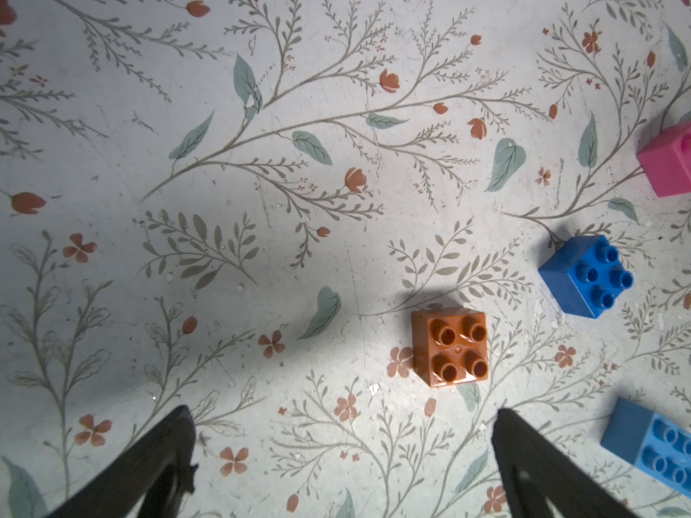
Question: Estimate the camera's range to the blue brick at x=644, y=437. Use cm.
Answer: Approximately 16.6 centimeters

Question: My hand camera: how far up or down to the blue brick at x=644, y=437 from my aim? Use cm.
Answer: Down 7.2 centimeters

Question: What's the lateral misalignment of the blue brick at x=644, y=437 relative to the jaws? Use cm.
Answer: Right 16.7 centimeters

Question: Determine the displacement, expressed in the gripper frame, that brings the fingertips to the pink brick at x=684, y=157. Use cm.
Answer: Right 19.5 centimeters / up 6.1 centimeters / forward 11.4 centimeters

